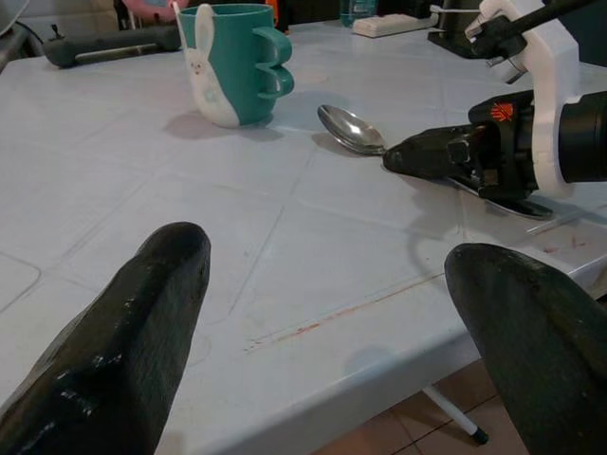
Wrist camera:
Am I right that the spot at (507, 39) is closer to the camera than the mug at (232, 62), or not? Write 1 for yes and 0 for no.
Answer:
1
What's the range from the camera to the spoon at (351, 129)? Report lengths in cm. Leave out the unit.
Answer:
31.7
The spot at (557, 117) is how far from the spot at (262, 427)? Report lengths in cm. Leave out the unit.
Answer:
20.2
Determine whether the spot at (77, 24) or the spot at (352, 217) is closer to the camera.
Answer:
spot at (352, 217)
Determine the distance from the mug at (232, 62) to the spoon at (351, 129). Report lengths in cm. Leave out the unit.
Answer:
10.9
